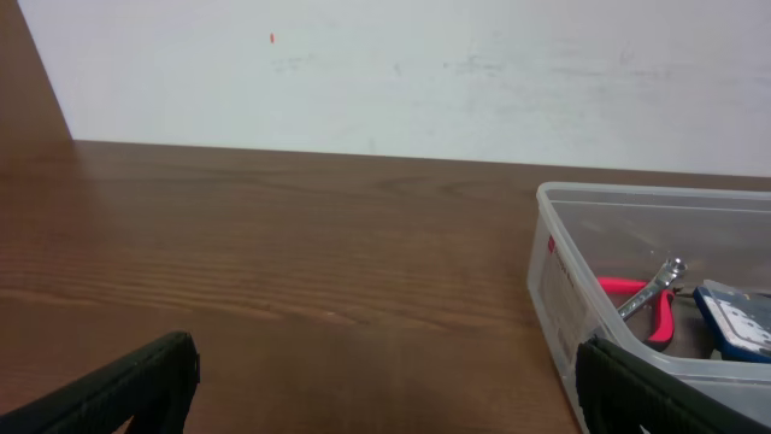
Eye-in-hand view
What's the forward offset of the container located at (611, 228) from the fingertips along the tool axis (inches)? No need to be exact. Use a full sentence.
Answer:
Only counting the approach direction, the container located at (611, 228) is forward of the fingertip plane by 9 inches.
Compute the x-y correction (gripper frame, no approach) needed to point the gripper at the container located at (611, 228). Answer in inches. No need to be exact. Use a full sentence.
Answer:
To center the container located at (611, 228) on the tool axis, the gripper moves 8 inches to the right and 3 inches down.
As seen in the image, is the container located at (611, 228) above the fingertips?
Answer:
Yes.
